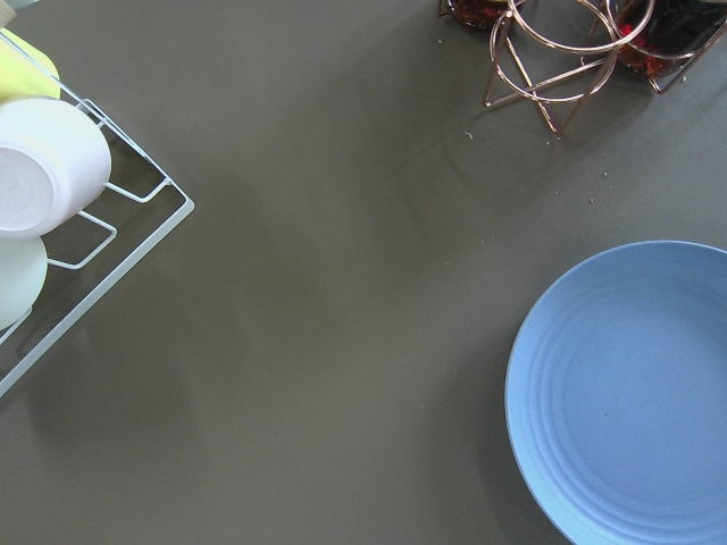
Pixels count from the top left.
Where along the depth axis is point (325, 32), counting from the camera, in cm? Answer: Approx. 44.0 cm
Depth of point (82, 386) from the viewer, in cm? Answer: Approx. 39.7 cm
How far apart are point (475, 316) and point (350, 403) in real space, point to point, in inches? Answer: Approx. 4.4 in
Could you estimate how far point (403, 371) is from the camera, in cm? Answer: Approx. 38.6 cm
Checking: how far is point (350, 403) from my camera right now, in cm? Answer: Approx. 38.3 cm
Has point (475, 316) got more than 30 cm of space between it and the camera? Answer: Yes
